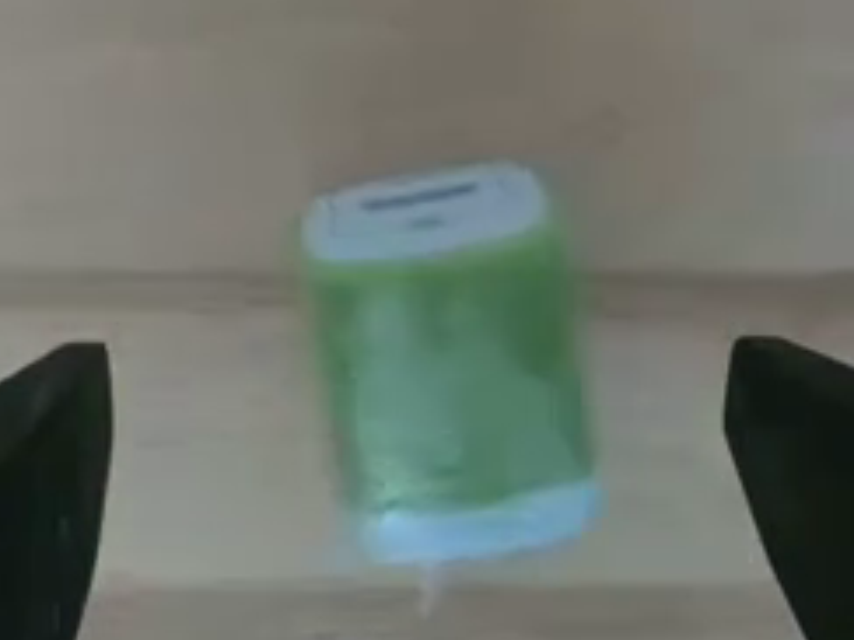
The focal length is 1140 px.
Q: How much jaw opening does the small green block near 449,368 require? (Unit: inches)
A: 1.2 in
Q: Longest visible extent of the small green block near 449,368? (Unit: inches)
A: close to 1.9 in
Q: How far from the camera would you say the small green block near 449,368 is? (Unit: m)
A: The depth is 0.129 m.
